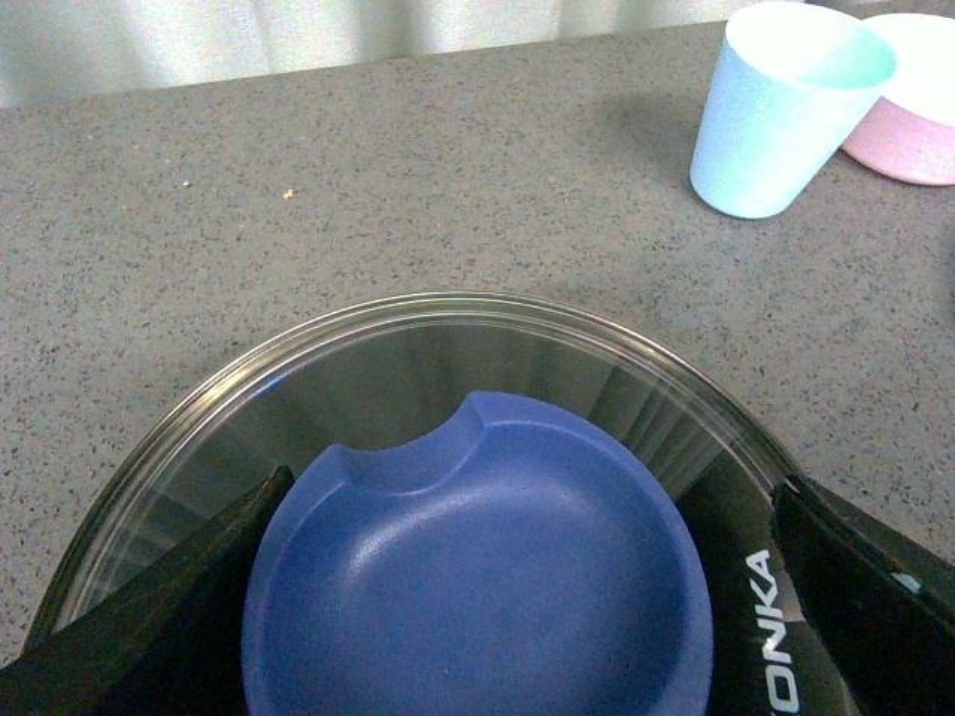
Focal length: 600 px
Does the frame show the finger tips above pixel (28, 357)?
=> No.
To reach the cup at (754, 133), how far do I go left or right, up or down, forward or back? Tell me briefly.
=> 0.120 m to the right, 0.026 m up and 0.212 m forward, gripper frame.
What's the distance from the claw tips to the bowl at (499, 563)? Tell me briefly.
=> I estimate 0.019 m.
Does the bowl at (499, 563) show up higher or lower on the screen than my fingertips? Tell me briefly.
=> The bowl at (499, 563) is lower in the picture.
